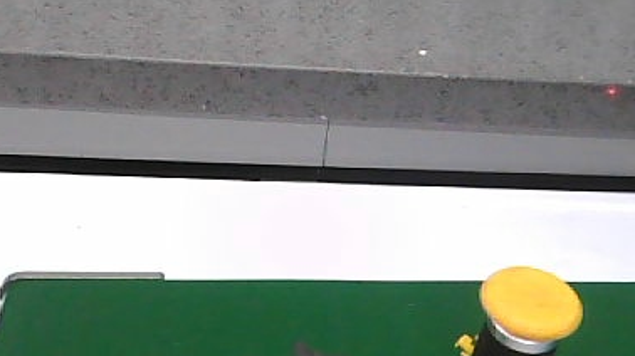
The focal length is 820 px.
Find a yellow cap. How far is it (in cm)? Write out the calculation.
Position in the image: (531, 303)
Edge pixels: (482, 304), (582, 304)
Span in pixels = 582 - 482 = 100 px
Physical span: about 3.8 cm
Depth = focal length * physical span / span in pixels = 820 * 3.8 / 100 = 31.2 cm
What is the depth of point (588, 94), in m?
0.571
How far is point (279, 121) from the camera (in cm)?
58.7
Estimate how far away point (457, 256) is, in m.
0.560
